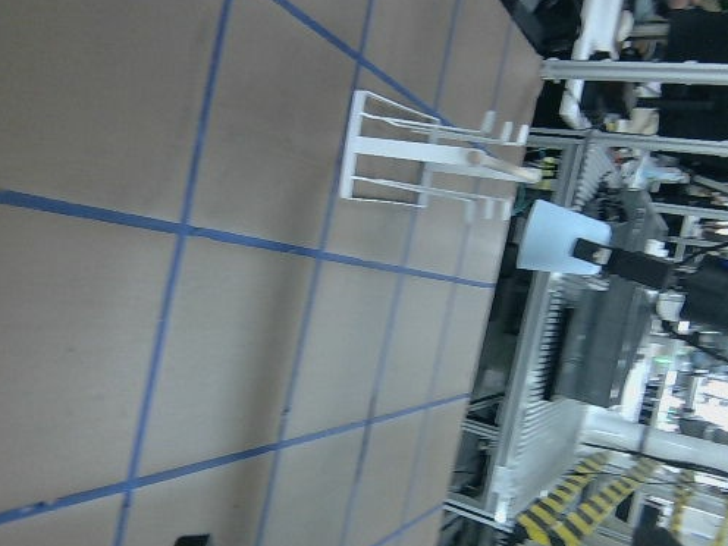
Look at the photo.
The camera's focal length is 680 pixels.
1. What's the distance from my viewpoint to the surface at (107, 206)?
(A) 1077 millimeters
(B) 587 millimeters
B
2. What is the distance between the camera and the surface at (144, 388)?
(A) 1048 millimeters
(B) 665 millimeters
B
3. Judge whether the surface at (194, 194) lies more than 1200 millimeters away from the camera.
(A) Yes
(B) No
B
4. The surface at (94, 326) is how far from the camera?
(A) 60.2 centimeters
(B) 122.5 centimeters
A
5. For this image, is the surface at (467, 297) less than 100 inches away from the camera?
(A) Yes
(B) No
A
